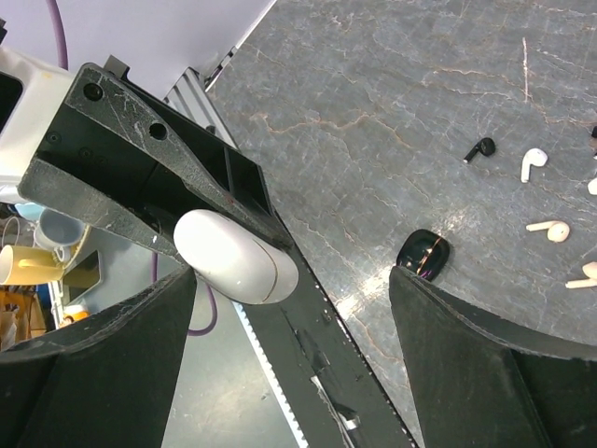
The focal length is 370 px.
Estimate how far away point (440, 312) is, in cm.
9.7
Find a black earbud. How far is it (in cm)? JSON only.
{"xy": [480, 148], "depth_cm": 35.9}
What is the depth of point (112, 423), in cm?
8.1
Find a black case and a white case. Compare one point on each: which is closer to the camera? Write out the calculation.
Black case: pixel (423, 254), depth ≈ 36.1 cm
White case: pixel (233, 257), depth ≈ 14.3 cm
Depths: 14.3 < 36.1
Closer: white case
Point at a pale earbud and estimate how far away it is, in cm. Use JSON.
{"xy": [551, 229], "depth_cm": 31.5}
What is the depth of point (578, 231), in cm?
31.3
